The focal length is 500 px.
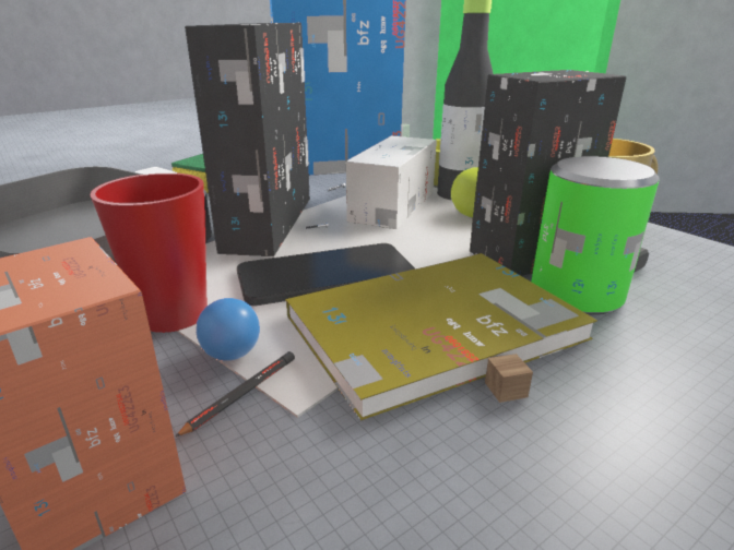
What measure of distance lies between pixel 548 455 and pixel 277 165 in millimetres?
352

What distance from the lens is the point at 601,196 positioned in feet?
1.189

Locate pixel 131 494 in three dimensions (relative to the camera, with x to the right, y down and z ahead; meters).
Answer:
(-0.109, 0.102, 0.230)

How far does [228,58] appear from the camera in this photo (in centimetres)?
41.7

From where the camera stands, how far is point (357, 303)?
1.262 feet

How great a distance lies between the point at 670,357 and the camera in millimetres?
359

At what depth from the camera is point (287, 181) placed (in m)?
0.535

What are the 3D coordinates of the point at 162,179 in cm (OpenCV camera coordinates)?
(-15.9, -7.4, 38.4)

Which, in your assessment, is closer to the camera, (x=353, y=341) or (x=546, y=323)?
(x=353, y=341)

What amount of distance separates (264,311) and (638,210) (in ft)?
0.945

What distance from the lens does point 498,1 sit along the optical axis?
199.0cm

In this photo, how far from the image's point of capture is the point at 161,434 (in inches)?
9.01

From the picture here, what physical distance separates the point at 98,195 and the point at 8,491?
216mm

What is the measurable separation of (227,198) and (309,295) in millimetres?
147

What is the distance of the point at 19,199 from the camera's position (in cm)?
58.2

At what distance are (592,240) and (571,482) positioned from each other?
0.185 meters

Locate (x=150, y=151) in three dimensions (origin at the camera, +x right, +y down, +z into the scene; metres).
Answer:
(-0.398, -0.227, 0.908)

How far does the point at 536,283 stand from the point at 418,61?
2.535 m

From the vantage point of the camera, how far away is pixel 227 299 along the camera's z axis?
0.337 metres
